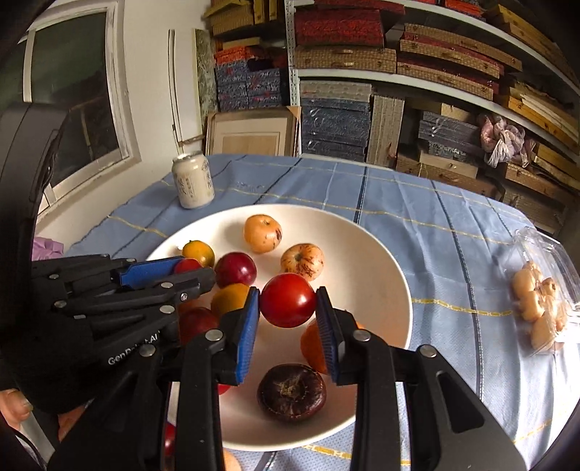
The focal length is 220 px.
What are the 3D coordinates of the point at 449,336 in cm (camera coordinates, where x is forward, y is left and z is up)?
(15.5, -15.5, -9.4)

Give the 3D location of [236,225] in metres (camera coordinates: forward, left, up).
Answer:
(0.268, 0.061, 0.016)

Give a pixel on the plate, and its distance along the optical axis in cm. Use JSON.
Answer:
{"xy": [366, 278], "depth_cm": 20.3}

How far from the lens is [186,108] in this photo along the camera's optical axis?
1.165 metres

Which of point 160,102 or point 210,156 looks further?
point 160,102

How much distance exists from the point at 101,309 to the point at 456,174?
1.314 metres

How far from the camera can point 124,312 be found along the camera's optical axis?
7.1cm

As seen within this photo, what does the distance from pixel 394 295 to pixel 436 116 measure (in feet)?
3.686

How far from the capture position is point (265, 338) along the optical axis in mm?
169

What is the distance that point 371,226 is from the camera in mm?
299

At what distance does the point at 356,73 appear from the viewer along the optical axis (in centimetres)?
84.9

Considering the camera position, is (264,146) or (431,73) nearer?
(431,73)

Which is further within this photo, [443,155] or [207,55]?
[207,55]

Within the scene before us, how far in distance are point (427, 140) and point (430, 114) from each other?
0.467ft

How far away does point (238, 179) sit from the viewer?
1.472ft

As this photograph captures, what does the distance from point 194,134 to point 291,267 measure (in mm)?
1467

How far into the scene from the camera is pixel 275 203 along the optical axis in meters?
0.359

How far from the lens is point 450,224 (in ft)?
0.967

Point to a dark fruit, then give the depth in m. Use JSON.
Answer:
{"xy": [291, 391], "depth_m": 0.111}
